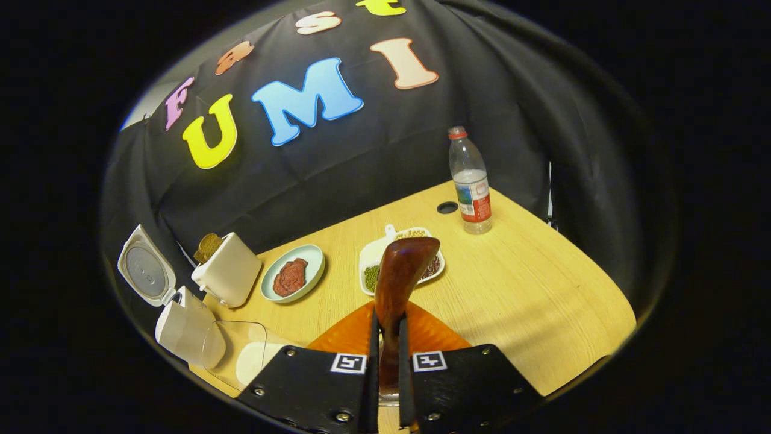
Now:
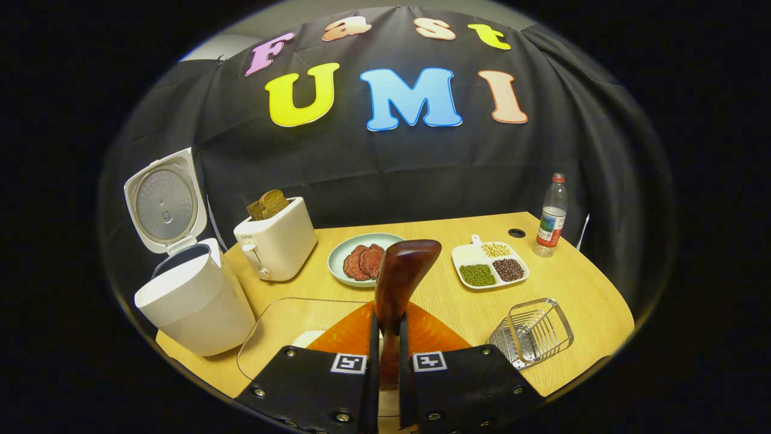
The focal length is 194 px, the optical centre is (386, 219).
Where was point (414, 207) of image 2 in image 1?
[343, 205]
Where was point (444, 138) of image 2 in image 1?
[350, 127]
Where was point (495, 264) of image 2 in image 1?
hidden
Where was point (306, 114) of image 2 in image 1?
[220, 151]
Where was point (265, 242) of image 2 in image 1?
[210, 280]
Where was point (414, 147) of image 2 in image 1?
[323, 146]
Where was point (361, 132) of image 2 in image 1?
[271, 150]
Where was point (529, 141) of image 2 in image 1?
[448, 99]
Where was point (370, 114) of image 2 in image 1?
[272, 131]
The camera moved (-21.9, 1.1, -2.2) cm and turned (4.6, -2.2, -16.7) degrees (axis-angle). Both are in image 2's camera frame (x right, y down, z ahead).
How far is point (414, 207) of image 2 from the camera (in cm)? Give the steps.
Match in image 1: (343, 205)
Lens distortion: small
Without the rotation = (343, 205) rotated by (-4.6, 2.2, 16.7) degrees = (354, 210)
Disparity in x = 354 - 414 = -60 px
Pixels from centre = 354 - 386 = -32 px
Depth = (focal length * move right - pixels from centre * move ahead) / disparity = (194 * (-21.9) - (-32) * (-2.2)) / (-60) = (-4248.6 - 70.4) / (-60) = -4319 / (-60) = 72.0 cm
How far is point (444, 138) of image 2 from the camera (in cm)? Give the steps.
Match in image 1: (350, 127)
Lens distortion: too large to triangulate
Depth ~ 61.9 cm
